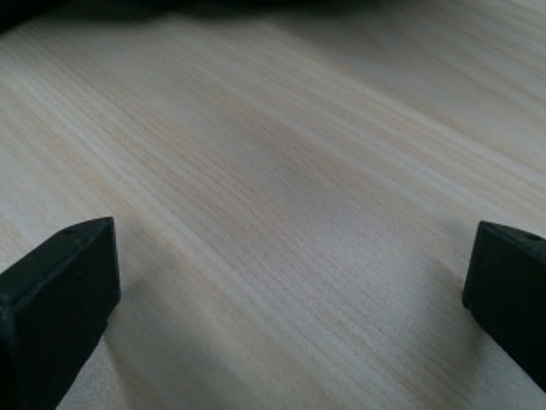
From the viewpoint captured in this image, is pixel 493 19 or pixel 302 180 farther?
pixel 493 19

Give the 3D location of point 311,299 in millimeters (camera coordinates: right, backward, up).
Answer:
(10, -101, -26)

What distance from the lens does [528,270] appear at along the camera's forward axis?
0.072m

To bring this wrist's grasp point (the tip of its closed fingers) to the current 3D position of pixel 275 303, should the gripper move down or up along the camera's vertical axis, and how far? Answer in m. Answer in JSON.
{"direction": "down", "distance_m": 0.020}

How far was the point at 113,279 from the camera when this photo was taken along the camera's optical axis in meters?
0.078

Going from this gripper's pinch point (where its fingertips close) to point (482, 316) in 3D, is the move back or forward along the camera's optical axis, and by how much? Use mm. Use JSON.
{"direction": "back", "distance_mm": 27}

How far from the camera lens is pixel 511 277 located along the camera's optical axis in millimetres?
76

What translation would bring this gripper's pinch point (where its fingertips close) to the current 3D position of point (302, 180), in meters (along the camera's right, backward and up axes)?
(0.006, -0.005, 0.014)

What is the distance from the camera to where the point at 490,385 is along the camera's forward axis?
3.70 inches

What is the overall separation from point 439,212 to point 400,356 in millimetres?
44

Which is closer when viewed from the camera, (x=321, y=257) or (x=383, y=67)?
(x=321, y=257)

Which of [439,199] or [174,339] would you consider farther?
[439,199]

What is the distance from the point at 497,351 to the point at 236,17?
0.145 metres

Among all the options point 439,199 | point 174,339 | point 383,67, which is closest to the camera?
point 174,339

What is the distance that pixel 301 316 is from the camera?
0.099m

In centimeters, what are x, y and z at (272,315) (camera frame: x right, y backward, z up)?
(0.0, -9.9, -2.9)

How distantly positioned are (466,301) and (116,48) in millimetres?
146

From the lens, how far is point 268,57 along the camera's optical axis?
0.140 metres

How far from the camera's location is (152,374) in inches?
3.57

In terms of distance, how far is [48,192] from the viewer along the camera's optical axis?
0.112 metres

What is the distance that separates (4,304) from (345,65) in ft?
0.426

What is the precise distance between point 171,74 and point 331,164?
6.8 centimetres

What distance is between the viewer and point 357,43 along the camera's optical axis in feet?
0.478

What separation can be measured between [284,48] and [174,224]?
0.267 ft

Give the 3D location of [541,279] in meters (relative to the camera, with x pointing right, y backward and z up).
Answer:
(0.048, -0.069, -0.013)

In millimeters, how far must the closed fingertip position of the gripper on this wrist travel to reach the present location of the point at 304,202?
10

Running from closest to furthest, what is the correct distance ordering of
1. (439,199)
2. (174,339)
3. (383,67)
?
(174,339), (439,199), (383,67)
